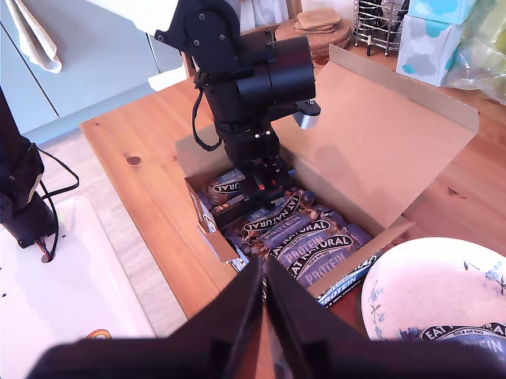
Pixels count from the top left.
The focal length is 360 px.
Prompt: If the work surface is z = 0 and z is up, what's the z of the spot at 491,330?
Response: 0.03 metres

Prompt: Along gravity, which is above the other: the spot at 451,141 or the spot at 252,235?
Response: the spot at 451,141

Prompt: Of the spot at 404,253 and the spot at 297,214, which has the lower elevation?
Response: the spot at 404,253

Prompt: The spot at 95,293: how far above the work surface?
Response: 0.00 metres

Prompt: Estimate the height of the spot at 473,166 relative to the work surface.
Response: 0.00 metres

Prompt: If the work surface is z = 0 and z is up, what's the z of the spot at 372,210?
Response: 0.09 metres

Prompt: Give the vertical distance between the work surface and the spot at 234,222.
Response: 0.04 metres

